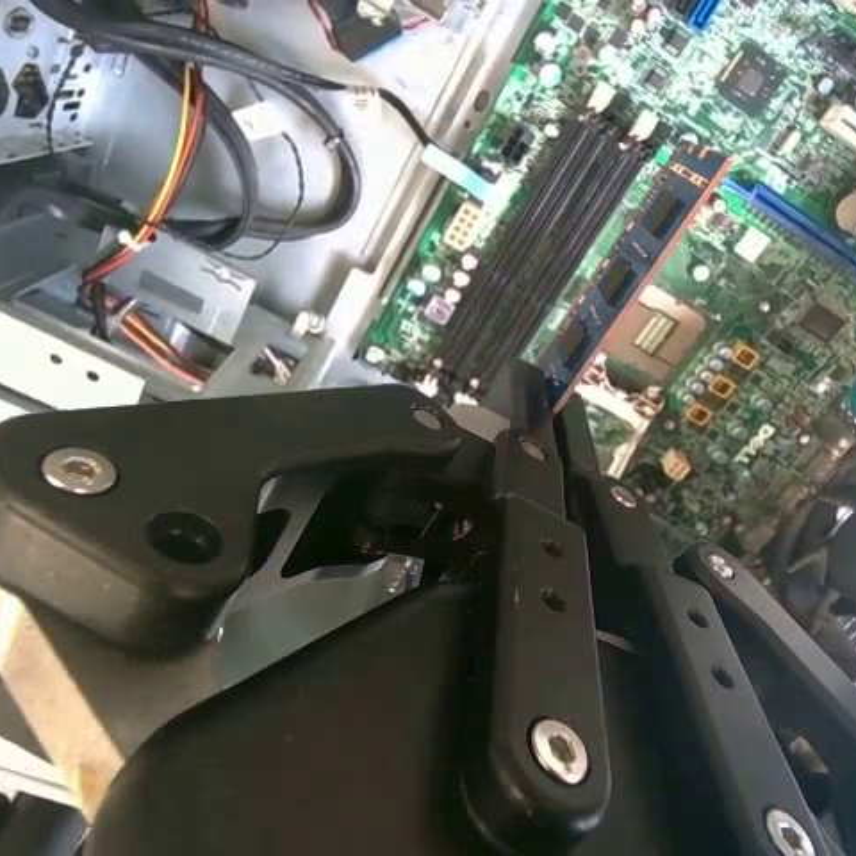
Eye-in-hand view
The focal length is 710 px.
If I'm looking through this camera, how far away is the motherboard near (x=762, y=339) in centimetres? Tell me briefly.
Approximately 35 cm.
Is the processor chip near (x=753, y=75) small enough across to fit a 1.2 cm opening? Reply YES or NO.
NO
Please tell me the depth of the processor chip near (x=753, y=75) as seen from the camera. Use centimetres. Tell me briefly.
It's roughly 29 cm from the lens.
